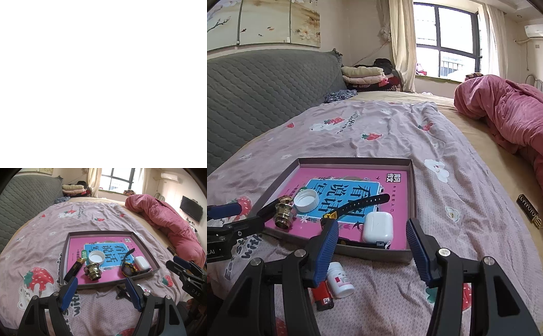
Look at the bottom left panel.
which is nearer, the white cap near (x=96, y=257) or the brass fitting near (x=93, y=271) the brass fitting
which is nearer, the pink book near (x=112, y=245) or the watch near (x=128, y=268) the watch
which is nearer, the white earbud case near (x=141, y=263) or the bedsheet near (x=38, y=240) the white earbud case
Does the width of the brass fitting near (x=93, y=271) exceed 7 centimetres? No.
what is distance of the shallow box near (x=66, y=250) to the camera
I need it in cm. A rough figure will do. About 24 centimetres.
